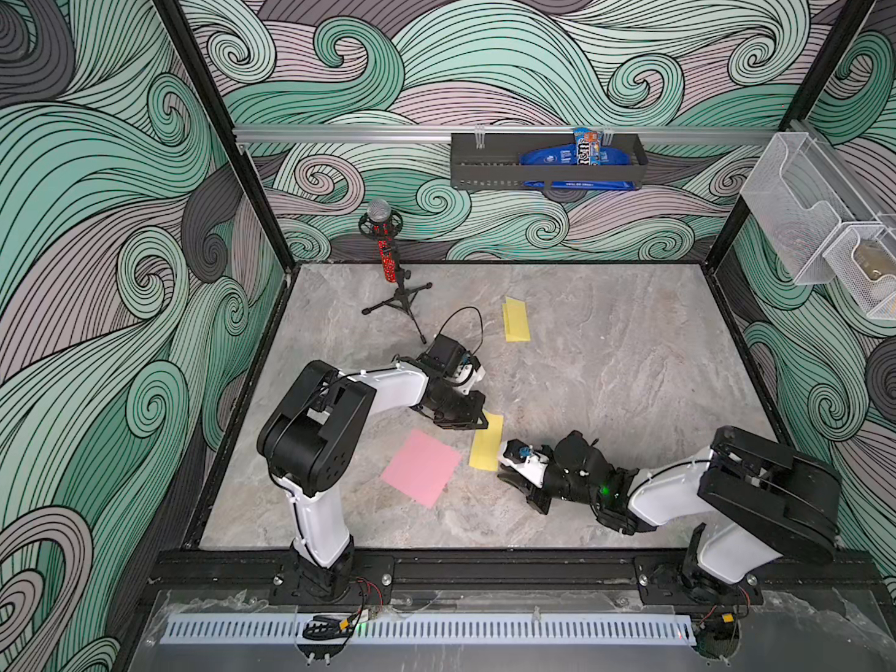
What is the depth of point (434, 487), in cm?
85.1
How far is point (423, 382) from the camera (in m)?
0.691
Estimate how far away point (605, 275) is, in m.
1.216
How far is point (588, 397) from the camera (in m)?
0.981
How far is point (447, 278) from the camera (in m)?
1.208
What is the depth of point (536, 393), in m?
0.983
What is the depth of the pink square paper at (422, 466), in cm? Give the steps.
Opposite edges: (396, 450), (449, 482)
Real size ≈ 12.4 cm
Size in pixels = √((449 - 396)² + (482 - 450)²) = 62 px
Focal length ≈ 450 px
Distance from the camera = focal length × real size / size in pixels = 450 × 12.4 / 62 = 90.0 cm
